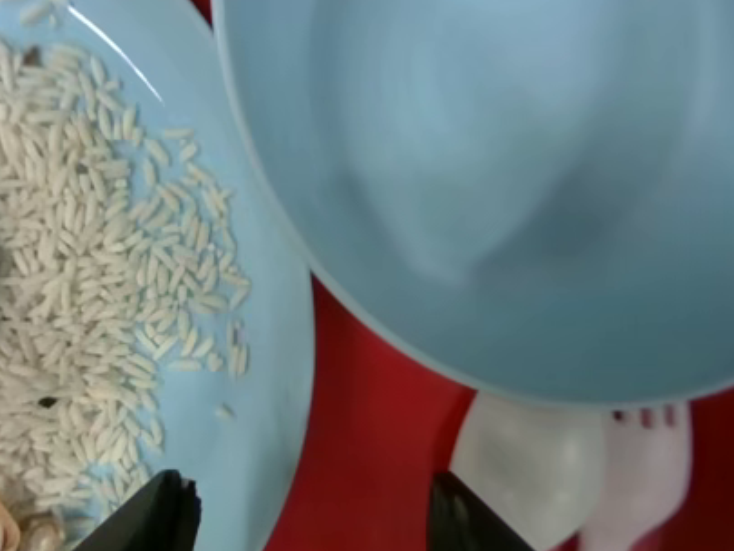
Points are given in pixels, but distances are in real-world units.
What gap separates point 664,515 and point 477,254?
8.1 cm

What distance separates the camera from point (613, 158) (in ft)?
0.45

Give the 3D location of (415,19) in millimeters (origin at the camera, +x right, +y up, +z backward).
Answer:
(10, 53, -125)

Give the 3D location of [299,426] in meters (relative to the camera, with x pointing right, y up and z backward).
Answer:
(-0.015, -0.033, -0.126)

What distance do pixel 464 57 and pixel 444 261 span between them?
0.143ft

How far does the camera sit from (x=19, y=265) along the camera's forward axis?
0.374ft

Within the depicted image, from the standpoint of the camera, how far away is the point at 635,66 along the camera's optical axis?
0.444 feet

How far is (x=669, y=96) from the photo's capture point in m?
0.14

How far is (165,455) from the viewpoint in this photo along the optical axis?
0.12m

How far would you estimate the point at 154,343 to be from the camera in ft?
0.40

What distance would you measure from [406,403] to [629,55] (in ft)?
0.30

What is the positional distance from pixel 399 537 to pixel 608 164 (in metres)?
0.10

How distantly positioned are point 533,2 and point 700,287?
0.222ft

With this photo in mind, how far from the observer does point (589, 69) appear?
13.4 cm

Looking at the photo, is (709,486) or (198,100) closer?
(198,100)

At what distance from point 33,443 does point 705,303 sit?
0.455 ft

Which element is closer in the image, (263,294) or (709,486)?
(263,294)

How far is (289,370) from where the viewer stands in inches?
4.90

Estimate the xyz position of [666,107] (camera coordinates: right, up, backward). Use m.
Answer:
(0.066, 0.037, -0.137)

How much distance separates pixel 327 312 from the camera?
134mm
